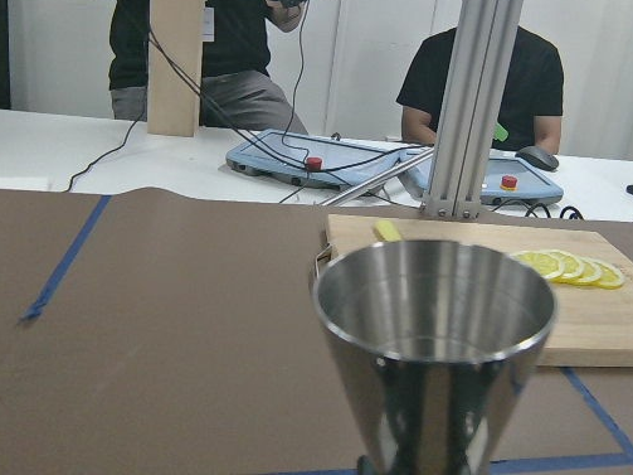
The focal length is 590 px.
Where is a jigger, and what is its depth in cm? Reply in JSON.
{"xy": [438, 324], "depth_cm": 14.1}
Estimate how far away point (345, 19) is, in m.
2.51
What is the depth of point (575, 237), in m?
0.68
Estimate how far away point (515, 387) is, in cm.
10.5
